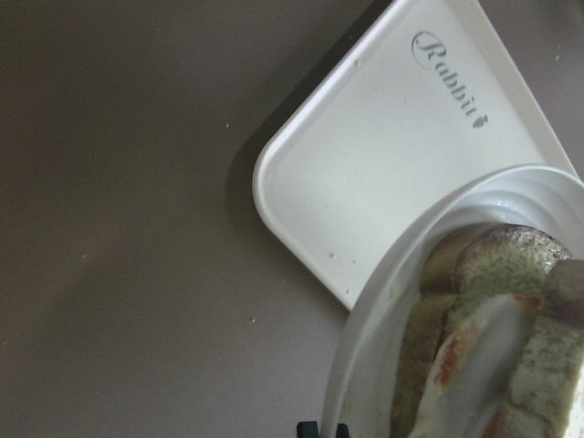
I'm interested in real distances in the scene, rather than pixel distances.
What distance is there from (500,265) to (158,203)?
15.6 cm

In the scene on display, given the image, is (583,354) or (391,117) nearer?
(583,354)

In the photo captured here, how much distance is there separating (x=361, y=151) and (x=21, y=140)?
18.0 cm

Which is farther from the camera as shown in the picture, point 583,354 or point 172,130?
point 172,130

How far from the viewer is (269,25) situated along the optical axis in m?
0.238

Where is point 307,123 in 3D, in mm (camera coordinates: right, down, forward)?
(8, -57, 245)

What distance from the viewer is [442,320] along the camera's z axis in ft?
0.549

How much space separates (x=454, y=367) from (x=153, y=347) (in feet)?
0.441

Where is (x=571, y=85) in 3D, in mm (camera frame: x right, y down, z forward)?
(257, -125, 388)

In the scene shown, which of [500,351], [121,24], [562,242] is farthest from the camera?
[562,242]

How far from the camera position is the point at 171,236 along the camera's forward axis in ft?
0.678

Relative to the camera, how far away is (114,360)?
0.634 feet

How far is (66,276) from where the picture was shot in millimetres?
183

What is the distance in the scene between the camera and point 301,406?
240 mm

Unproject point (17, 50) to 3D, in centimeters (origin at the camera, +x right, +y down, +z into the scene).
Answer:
(-11.4, -7.1, 17.6)

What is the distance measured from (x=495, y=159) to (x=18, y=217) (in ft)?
1.037

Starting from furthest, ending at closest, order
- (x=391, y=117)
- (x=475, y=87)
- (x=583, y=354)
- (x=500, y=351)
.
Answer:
(x=475, y=87), (x=391, y=117), (x=500, y=351), (x=583, y=354)

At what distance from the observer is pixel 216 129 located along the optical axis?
220 mm

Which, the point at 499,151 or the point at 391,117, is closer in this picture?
the point at 391,117

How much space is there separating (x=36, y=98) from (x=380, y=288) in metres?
0.167

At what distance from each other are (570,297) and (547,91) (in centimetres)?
28.4

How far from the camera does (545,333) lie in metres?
0.153

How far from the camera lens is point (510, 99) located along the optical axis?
34.2 cm
